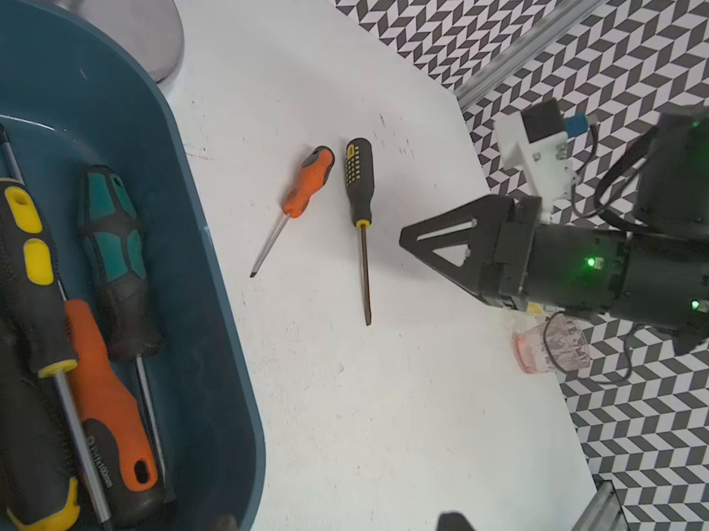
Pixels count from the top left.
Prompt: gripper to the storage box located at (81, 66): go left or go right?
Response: My answer: left.

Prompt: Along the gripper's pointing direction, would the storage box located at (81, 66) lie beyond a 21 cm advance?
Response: no

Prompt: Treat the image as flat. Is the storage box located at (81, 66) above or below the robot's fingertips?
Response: In the image, the storage box located at (81, 66) is above the robot's fingertips.

